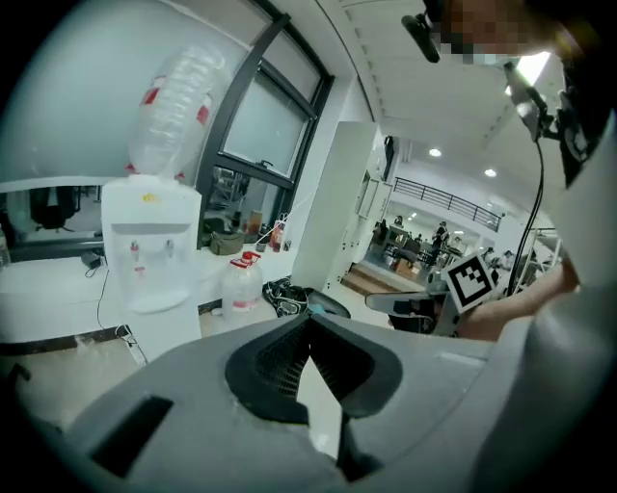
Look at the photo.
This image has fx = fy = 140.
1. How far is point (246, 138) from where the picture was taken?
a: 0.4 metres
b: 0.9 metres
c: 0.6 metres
b
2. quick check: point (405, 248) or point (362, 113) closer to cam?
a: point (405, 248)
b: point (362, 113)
b
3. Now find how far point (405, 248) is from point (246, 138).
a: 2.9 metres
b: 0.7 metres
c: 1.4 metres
a
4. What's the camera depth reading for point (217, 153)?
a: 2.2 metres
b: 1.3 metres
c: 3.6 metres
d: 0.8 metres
d
